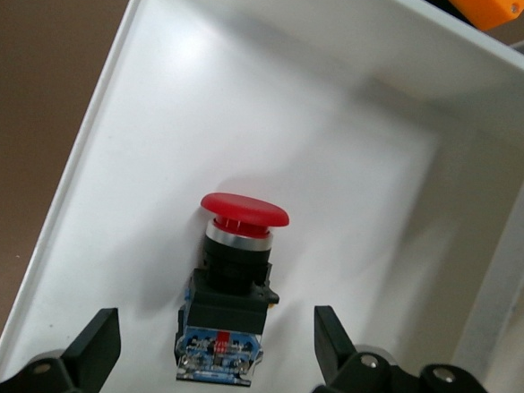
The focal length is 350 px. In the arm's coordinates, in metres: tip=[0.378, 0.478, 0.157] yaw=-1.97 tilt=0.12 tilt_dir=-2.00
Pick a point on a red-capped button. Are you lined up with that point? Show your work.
Red-capped button: pixel (230, 277)
Going straight down, the gripper lands at: (216, 314)
Gap right in the image ≈ 0.006 m
Gap up in the image ≈ 0.025 m
Image right, in the arm's axes = (cos(yaw), sin(yaw)) = (cos(-1.97), sin(-1.97)) = (-0.389, -0.921)
Image up, in the arm's axes = (-sin(yaw), cos(yaw)) = (0.921, -0.389)
Move = gap right × image right + gap up × image up = 0.006 × (-0.389, -0.921) + 0.025 × (0.921, -0.389) = (0.021, -0.015) m
Goal = tip + move = (0.378, 0.478) + (0.021, -0.015) = (0.399, 0.463) m
Distance to move = √(0.021² + (-0.015)²) = 0.026 m
Lined up (within 0.02 m)? 0.026 ≥ 0.02, so no
